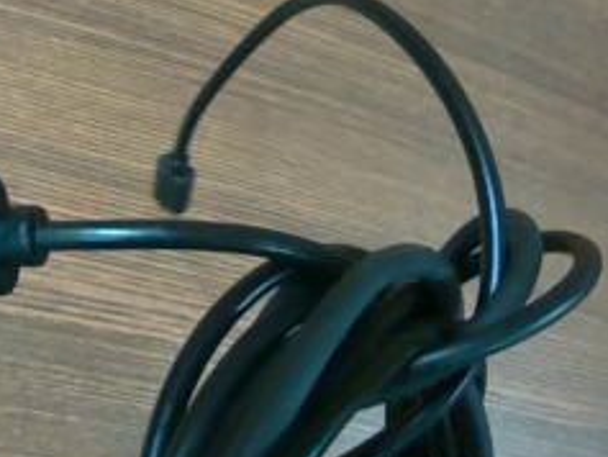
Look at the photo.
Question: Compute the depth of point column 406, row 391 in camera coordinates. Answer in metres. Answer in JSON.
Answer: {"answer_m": 0.105}

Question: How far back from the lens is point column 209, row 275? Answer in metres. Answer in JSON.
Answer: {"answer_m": 0.307}

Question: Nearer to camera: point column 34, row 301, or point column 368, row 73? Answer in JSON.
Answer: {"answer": "point column 34, row 301"}

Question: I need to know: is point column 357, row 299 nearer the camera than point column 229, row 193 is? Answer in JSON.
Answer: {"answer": true}

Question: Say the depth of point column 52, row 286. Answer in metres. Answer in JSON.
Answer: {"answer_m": 0.276}

